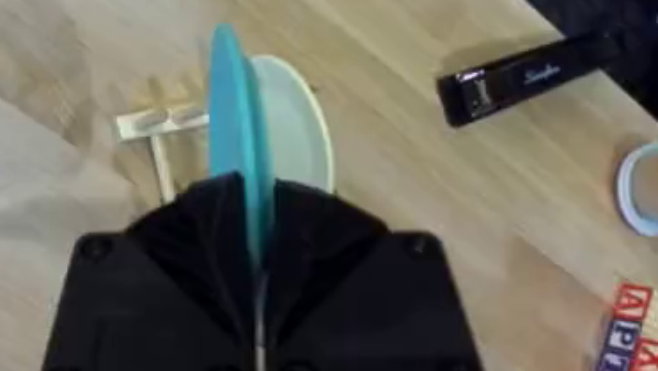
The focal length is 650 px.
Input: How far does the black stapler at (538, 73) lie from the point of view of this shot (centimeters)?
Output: 49.4
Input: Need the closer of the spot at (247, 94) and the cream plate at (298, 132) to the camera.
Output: spot at (247, 94)
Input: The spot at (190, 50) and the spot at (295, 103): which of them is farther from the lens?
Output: spot at (190, 50)
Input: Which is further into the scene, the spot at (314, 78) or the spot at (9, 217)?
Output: spot at (314, 78)
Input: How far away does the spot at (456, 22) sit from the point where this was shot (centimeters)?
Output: 53.9
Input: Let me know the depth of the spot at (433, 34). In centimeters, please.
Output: 52.7
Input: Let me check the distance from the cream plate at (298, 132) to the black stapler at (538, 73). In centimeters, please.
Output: 22.3
